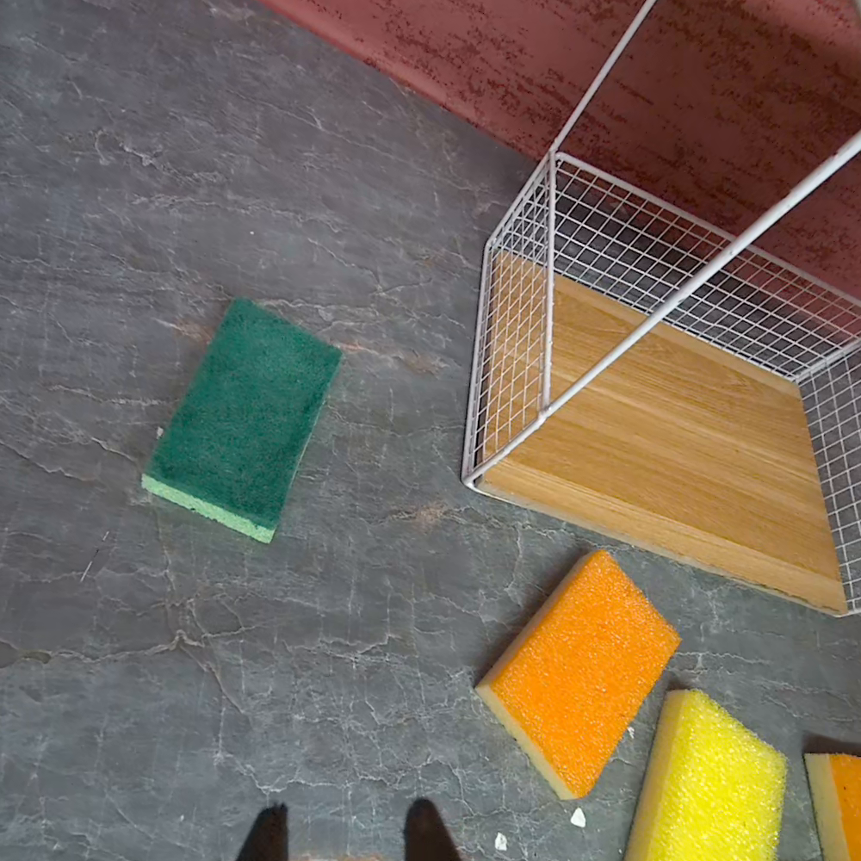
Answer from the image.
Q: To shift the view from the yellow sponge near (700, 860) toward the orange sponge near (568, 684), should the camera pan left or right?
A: Left
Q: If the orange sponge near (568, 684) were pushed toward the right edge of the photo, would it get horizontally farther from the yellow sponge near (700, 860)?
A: No
